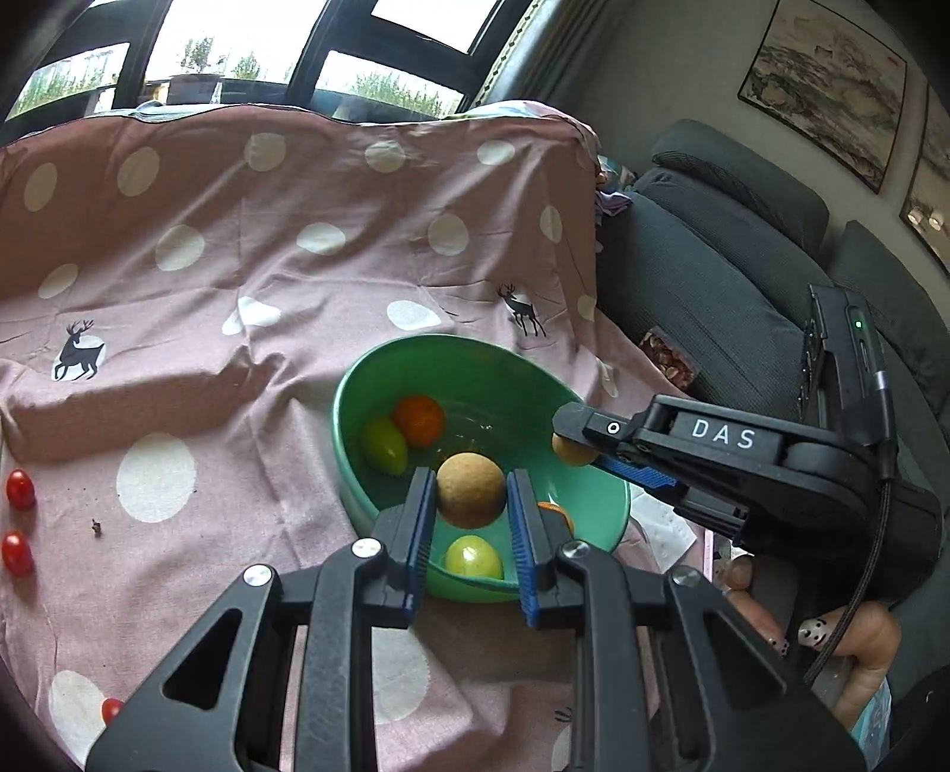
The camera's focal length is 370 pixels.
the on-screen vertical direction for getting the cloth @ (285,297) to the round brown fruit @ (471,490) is down
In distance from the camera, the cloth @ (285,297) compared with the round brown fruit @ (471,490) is farther.
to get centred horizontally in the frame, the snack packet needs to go left.
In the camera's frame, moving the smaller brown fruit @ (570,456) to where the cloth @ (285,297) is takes 252 millimetres to the left, 131 millimetres up and 175 millimetres forward.
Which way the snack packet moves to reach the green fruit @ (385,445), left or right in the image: left.
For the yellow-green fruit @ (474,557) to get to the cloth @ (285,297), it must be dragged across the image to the left.
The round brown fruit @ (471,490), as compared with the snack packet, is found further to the left in the image.
